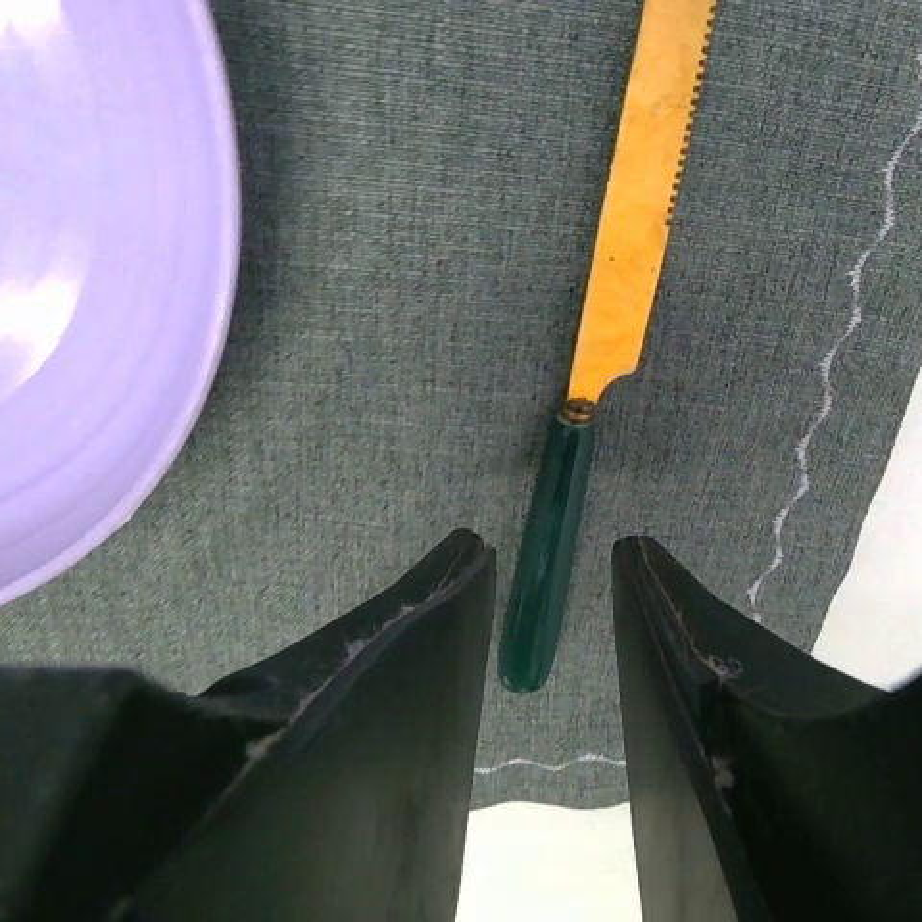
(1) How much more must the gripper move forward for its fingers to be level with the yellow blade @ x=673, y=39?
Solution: ~7.3 centimetres
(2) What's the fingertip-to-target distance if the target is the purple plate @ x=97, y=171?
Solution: ~10.9 centimetres
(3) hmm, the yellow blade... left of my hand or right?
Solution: right
